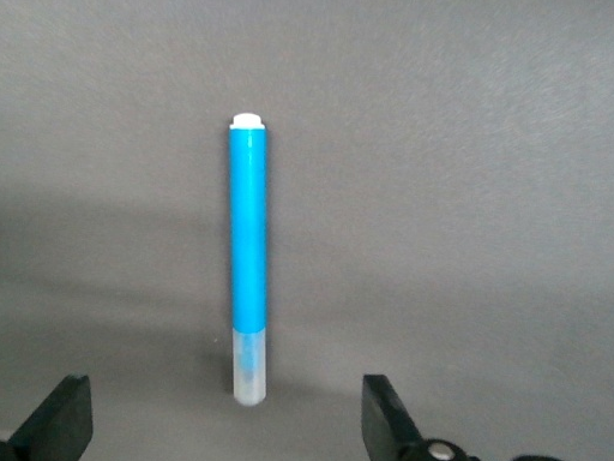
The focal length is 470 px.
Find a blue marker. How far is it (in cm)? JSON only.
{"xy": [248, 132], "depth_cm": 20.1}
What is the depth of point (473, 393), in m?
0.226
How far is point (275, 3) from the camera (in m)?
0.203
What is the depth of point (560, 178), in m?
0.209
